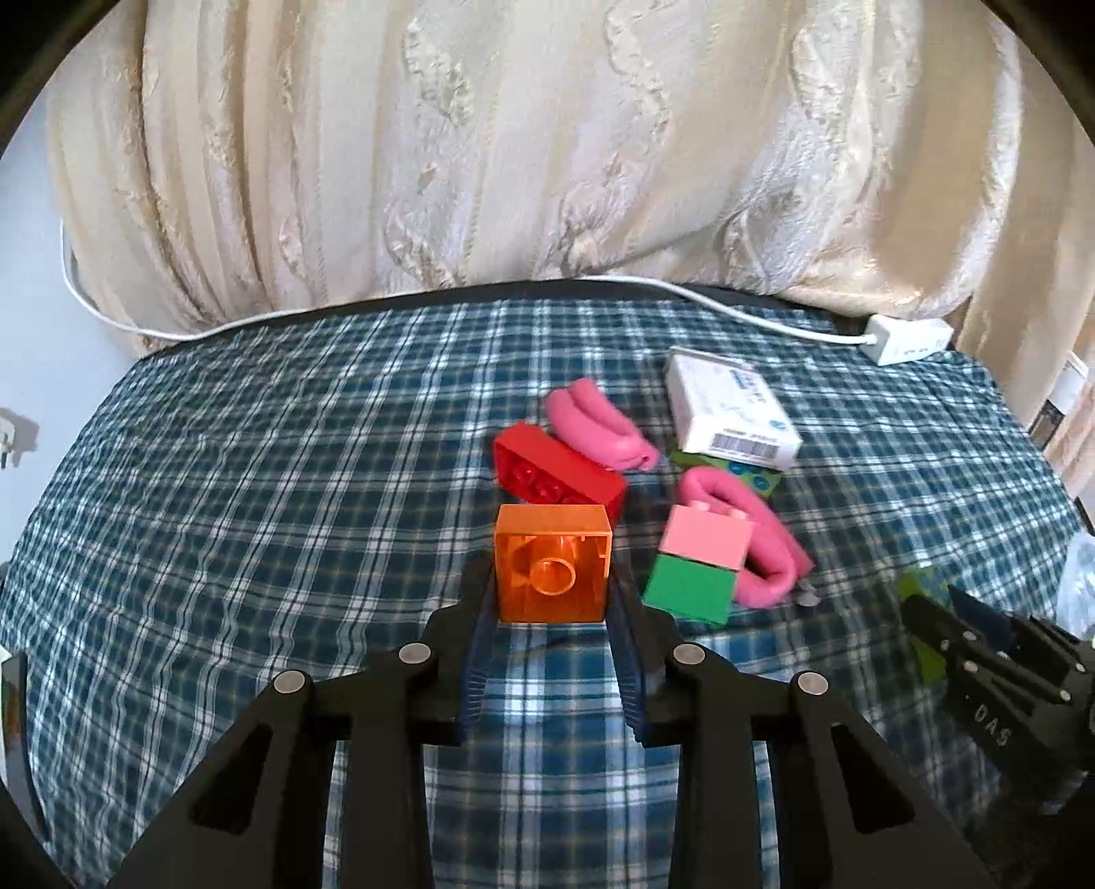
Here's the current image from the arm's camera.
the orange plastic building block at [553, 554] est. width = 0.03 meters.
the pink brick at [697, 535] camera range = 0.15 meters.
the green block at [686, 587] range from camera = 0.14 meters.
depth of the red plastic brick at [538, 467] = 0.19 meters.
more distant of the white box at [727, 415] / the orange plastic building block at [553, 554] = The white box.
